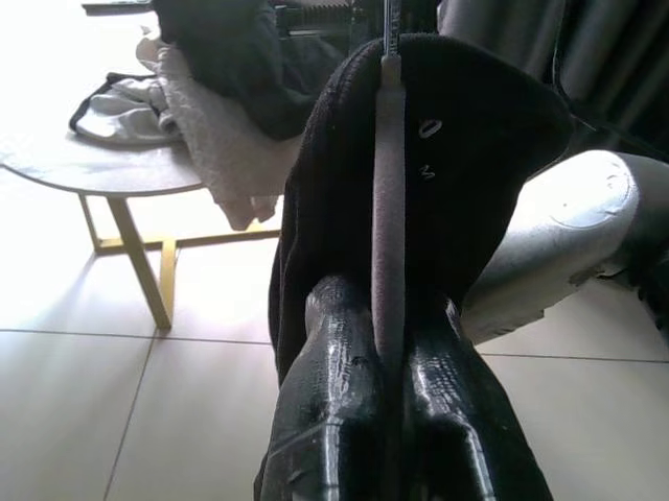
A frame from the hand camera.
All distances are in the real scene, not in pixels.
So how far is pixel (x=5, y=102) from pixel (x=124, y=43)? 230 mm
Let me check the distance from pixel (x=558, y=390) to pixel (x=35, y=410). 1042 mm
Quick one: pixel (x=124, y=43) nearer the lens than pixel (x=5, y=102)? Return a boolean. false
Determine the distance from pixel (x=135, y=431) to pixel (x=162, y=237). 457 mm
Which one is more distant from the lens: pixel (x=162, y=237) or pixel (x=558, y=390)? pixel (x=162, y=237)
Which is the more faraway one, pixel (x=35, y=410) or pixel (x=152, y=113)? pixel (x=35, y=410)
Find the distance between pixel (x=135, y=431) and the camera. 799 mm
